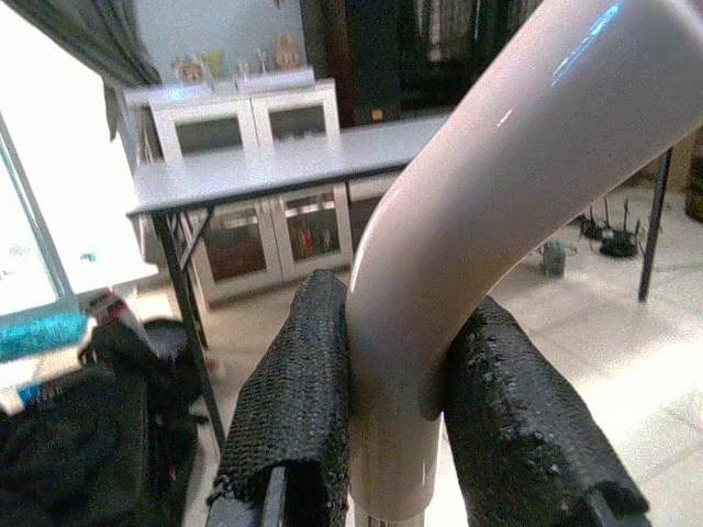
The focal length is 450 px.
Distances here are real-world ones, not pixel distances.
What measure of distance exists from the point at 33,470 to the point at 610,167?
102.2 centimetres

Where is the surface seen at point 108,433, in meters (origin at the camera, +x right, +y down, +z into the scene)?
(-0.498, 0.357, 0.899)

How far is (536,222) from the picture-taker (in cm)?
6.5

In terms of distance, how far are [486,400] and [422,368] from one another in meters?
0.01

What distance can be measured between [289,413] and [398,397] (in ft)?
0.09

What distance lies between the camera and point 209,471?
1.05 m

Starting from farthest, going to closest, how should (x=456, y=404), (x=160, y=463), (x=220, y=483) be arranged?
(x=160, y=463) → (x=456, y=404) → (x=220, y=483)

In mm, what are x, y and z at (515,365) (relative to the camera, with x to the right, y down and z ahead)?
(24, 16, 66)

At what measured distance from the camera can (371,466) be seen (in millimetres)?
88

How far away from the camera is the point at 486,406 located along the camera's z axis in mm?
64

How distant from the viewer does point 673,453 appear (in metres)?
0.95

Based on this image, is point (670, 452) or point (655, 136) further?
point (670, 452)

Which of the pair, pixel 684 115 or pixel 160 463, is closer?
pixel 684 115

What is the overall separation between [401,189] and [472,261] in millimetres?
16

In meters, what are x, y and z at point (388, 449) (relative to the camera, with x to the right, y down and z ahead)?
(0.007, 0.036, 0.084)

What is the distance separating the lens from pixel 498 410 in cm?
6.1

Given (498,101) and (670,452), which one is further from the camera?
(670,452)

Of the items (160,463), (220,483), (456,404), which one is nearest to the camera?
(220,483)

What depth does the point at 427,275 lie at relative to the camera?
0.07m

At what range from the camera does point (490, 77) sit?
6.3 cm

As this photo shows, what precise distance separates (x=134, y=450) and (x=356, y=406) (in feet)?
3.16

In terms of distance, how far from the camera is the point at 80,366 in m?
1.10
